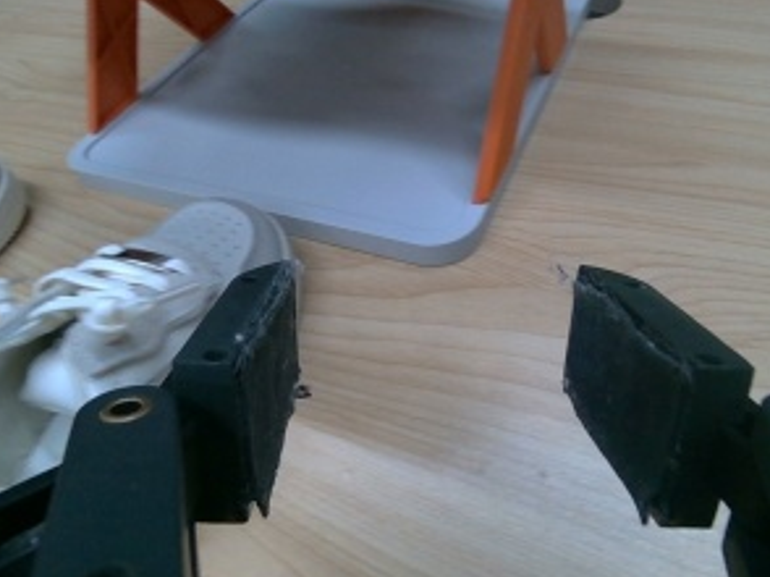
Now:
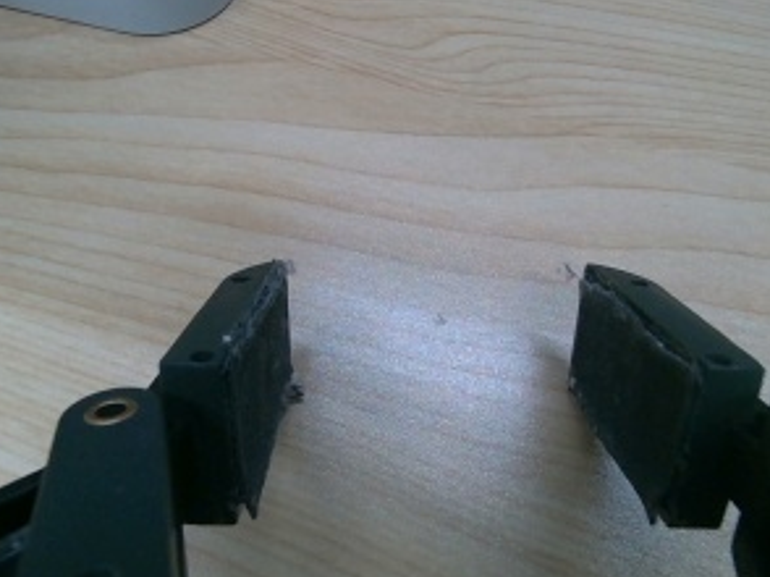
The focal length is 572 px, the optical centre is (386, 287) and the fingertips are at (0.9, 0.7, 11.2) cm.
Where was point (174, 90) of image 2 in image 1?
[453, 307]
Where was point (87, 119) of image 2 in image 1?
[402, 327]
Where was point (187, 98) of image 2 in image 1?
[462, 313]
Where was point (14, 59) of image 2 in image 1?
[348, 282]
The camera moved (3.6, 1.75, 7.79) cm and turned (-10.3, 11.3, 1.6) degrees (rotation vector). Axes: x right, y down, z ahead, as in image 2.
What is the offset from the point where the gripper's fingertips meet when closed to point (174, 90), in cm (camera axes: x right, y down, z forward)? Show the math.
Match in image 1: (453, 307)
Lens distortion: small
With the camera's turn undone = (453, 307) rotated by (10.3, -11.3, -1.6) degrees = (339, 203)
Shift in x = 339 - 174 = 165 px
Pixels from centre = 339 - 386 = -47 px
Depth = (focal length × move right - pixels from centre × move ahead) / shift = (572 × 3.6 - (-47) × 7.79) / 165 = (2059.2 - (-366.13)) / 165 = 2425.33 / 165 = 14.7 cm
Right of the camera = (x - centre x) × depth / focal length = (174 - 386) × 14.7 / 572 = -5.4 cm
Down from the camera = (y - centre y) × depth / focal length = (90 - 287) × 14.7 / 572 = -5.1 cm
Offset = (right, down, depth) - fingertips = (-5.4, -5.1, 14.7) - (0.9, 0.7, 11.2) = (-6.3, -5.8, 3.5) cm
Between the fingers? no
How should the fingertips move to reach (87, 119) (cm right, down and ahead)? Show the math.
Match in image 1: (402, 327)
Lens distortion: small
With the camera's turn undone = (402, 327) rotated by (10.3, -11.3, -1.6) degrees = (287, 224)
Shift in x = 287 - 87 = 200 px
Pixels from centre = 287 - 386 = -99 px
Depth = (focal length × move right - pixels from centre × move ahead) / shift = (572 × 3.6 - (-99) × 7.79) / 200 = (2059.2 - (-771.21)) / 200 = 2830.41 / 200 = 14.2 cm
Right of the camera = (x - centre x) × depth / focal length = (87 - 386) × 14.2 / 572 = -7.4 cm
Down from the camera = (y - centre y) × depth / focal length = (119 - 287) × 14.2 / 572 = -4.2 cm
Offset = (right, down, depth) - fingertips = (-7.4, -4.2, 14.2) - (0.9, 0.7, 11.2) = (-8.3, -4.9, 3.0) cm
Between the fingers? no
